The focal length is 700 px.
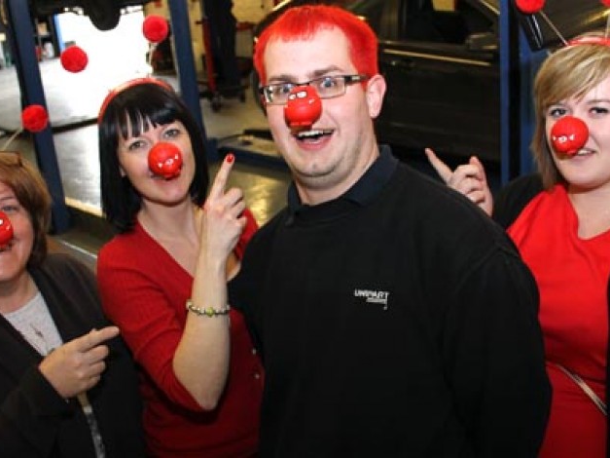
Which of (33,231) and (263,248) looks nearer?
(263,248)

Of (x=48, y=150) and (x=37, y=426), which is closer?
(x=37, y=426)

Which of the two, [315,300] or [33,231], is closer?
[315,300]

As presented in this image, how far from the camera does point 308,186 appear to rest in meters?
1.35

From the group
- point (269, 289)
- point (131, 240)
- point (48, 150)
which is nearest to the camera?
point (269, 289)

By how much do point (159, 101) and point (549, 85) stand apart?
94 cm

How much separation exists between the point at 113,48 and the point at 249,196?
10.9 metres

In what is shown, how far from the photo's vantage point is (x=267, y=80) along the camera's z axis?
1.38m

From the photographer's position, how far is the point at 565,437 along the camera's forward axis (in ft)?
5.03

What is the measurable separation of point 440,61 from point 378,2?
72 centimetres

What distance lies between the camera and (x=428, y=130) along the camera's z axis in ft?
16.3

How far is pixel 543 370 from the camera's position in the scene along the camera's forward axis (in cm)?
125

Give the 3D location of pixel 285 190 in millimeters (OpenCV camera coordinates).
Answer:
(-150, -298, 5398)

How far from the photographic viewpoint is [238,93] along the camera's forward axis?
8.80 meters

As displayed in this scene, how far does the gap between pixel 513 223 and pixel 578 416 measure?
1.53 ft

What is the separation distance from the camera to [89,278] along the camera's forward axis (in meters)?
1.92

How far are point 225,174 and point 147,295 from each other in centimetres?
36

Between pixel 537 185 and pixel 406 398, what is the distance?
0.74 meters

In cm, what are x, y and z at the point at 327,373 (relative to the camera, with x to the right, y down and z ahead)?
(4, 27, 132)

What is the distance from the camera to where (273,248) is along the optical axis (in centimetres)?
145

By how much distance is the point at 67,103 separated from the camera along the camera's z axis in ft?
32.6

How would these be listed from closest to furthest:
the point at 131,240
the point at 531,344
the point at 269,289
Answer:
1. the point at 531,344
2. the point at 269,289
3. the point at 131,240

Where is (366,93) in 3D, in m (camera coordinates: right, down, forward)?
(0.12, -0.27, 1.36)
